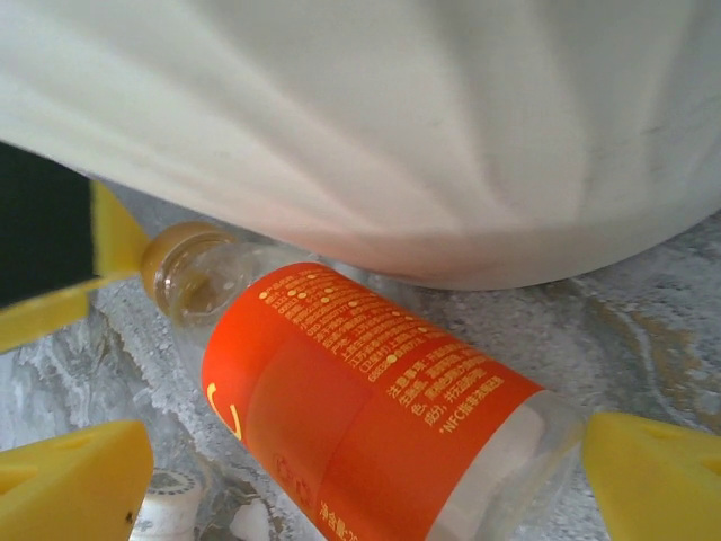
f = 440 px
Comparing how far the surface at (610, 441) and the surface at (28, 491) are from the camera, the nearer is the surface at (28, 491).
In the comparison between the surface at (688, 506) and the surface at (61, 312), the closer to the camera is the surface at (688, 506).
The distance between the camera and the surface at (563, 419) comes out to 3 inches.
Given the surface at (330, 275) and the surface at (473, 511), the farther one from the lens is the surface at (330, 275).
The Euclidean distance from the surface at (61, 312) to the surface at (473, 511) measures 10 inches.
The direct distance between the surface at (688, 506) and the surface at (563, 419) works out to 1 inch.
